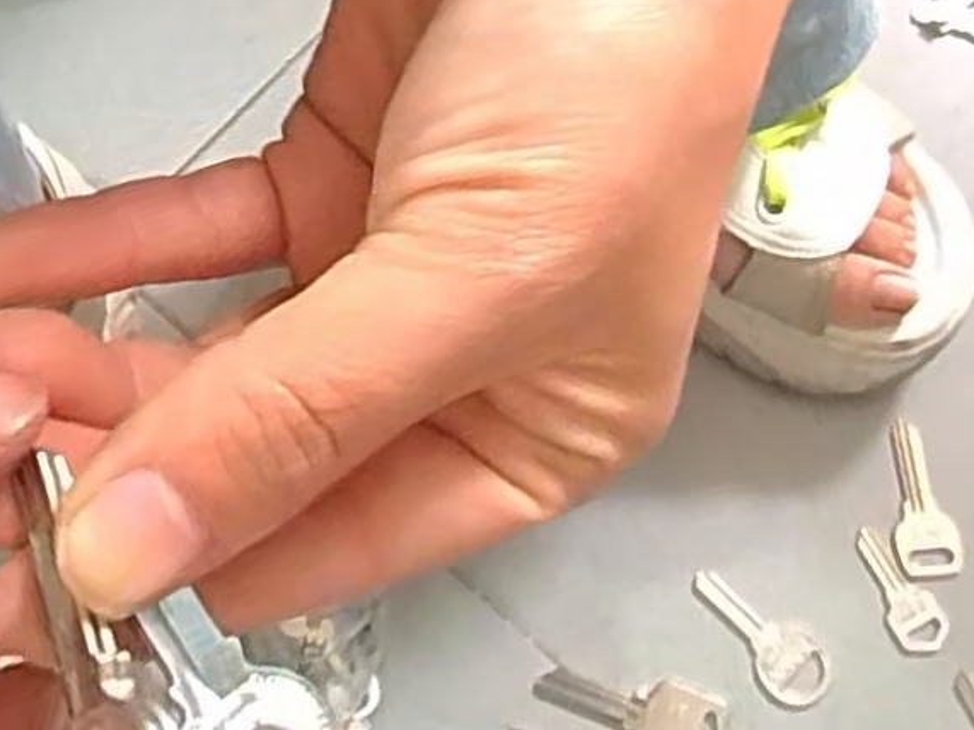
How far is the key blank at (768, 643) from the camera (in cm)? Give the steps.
Opposite edges: (708, 570), (805, 709)
Real size ≈ 5.6 cm
Apparent size = √((805 − 708)² + (709 − 570)²) = 169 px
Focal length ≈ 1130 px
Distance from the camera = focal length × real size ÷ apparent size = 1130 × 5.6 ÷ 169 = 37.4 cm
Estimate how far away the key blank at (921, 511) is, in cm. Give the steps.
Opposite edges: (893, 421), (955, 575)
Real size ≈ 5.7 cm
Apparent size = √((955 − 893)² + (575 − 421)²) = 166 px
Distance from the camera = focal length × real size ÷ apparent size = 1130 × 5.7 ÷ 166 = 38.8 cm
